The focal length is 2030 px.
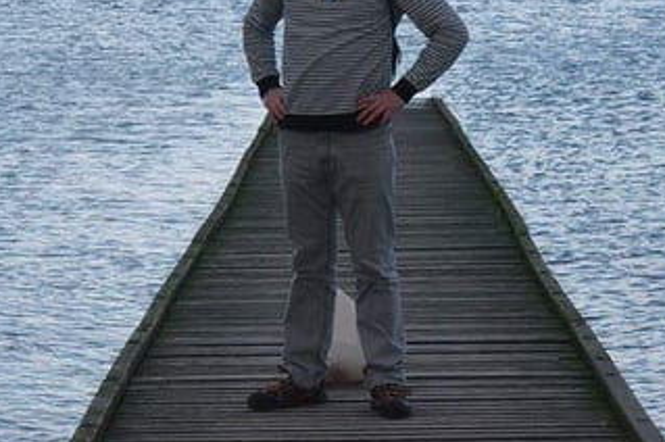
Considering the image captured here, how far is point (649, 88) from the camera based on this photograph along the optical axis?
134 feet

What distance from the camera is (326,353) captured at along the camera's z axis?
30.5ft

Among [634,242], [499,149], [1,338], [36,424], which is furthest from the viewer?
[499,149]

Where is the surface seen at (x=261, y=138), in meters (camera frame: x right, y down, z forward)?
(-0.80, -0.93, 22.97)

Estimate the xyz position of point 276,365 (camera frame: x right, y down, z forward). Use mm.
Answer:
(-291, 750, 10521)

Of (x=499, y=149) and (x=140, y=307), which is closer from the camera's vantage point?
(x=140, y=307)

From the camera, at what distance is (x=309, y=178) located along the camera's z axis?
8687 millimetres

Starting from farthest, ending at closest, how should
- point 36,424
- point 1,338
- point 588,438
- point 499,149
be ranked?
point 499,149 > point 1,338 > point 36,424 > point 588,438

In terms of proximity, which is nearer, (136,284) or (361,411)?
(361,411)

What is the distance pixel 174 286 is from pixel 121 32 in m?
46.8

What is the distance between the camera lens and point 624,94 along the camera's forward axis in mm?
39428

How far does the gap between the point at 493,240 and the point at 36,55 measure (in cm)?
3700

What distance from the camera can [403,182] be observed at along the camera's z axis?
19.2 metres

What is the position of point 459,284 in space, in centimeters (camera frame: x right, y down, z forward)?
(83, 42, 1325)

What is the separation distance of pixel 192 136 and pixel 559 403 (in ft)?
75.9

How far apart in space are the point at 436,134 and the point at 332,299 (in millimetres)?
14719

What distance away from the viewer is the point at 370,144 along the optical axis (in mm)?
8556

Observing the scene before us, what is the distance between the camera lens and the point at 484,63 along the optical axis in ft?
153

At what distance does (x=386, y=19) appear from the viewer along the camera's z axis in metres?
8.42

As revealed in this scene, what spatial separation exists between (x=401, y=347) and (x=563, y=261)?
1240 centimetres

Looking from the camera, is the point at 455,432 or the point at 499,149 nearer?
the point at 455,432

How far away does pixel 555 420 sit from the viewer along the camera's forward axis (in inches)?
363

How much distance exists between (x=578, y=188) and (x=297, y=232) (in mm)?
17948
